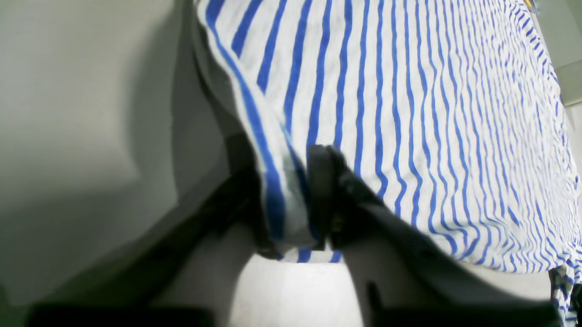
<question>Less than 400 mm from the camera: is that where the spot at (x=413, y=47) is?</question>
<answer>Yes</answer>
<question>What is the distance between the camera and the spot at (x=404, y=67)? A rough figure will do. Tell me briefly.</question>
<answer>The spot at (x=404, y=67) sits 208 mm from the camera.</answer>
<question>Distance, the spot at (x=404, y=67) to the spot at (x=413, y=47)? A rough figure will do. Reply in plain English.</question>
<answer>Straight-line distance, the spot at (x=404, y=67) to the spot at (x=413, y=47): 30 mm.</answer>
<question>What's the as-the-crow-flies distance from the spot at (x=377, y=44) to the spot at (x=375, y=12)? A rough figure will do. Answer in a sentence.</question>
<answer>The direct distance between the spot at (x=377, y=44) and the spot at (x=375, y=12) works out to 27 mm.</answer>
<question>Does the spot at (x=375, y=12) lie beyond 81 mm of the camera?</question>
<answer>Yes</answer>
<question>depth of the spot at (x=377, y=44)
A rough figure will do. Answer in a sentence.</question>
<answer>From where the picture was taken, the spot at (x=377, y=44) is about 194 mm away.</answer>
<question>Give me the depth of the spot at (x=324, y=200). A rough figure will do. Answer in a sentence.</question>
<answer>From the viewpoint of this photo, the spot at (x=324, y=200) is 89 mm away.</answer>
